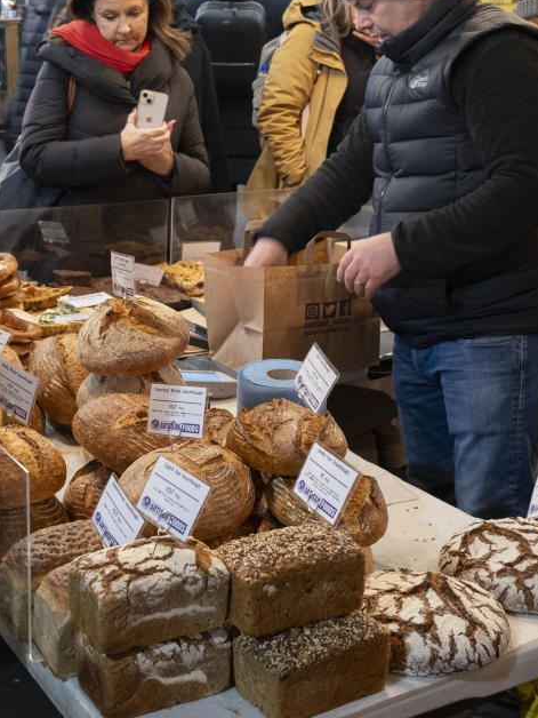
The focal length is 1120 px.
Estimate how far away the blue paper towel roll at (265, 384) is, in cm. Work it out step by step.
Edge pixels: (236, 384), (295, 384)
True size ≈ 11.3 cm
Size in the image = 295 − 236 = 59 px
Depth = focal length × true size / size in the image = 1120 × 11.3 / 59 = 214.5 cm
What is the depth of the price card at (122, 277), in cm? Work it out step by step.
Edge pixels: (122, 253), (123, 297)
True size ≈ 13.1 cm
Size in the image = √((123 − 122)² + (297 − 253)²) = 44 px
Depth = focal length × true size / size in the image = 1120 × 13.1 / 44 = 333.5 cm
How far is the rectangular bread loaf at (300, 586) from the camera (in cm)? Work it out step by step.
Edge pixels: (230, 591), (366, 562)
True size ≈ 18.2 cm
Size in the image = √((366 − 230)² + (591 − 562)²) = 139 px
Depth = focal length × true size / size in the image = 1120 × 18.2 / 139 = 146.6 cm
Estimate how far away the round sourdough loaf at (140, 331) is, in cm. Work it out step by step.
Edge pixels: (77, 336), (189, 336)
True size ≈ 21.3 cm
Size in the image = 189 − 77 = 112 px
Depth = focal length × true size / size in the image = 1120 × 21.3 / 112 = 213.0 cm
